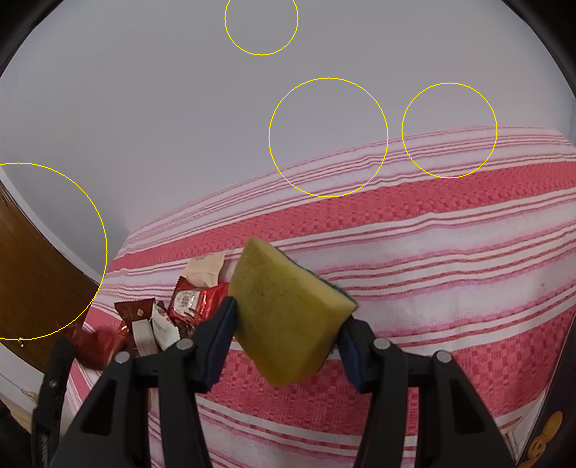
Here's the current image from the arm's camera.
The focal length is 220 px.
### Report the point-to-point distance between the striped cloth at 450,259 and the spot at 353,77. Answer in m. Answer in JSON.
{"result_m": 0.239}

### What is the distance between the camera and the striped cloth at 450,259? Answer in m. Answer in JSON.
{"result_m": 0.128}

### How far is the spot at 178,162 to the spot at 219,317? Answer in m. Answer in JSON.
{"result_m": 0.365}

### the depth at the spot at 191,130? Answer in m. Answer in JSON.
{"result_m": 0.305}

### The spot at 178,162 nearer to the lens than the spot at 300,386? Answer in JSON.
{"result": false}

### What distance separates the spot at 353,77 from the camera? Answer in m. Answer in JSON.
{"result_m": 0.211}

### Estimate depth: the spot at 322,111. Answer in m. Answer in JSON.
{"result_m": 0.258}

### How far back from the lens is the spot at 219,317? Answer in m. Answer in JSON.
{"result_m": 0.097}

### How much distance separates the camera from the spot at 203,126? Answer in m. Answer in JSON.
{"result_m": 0.298}

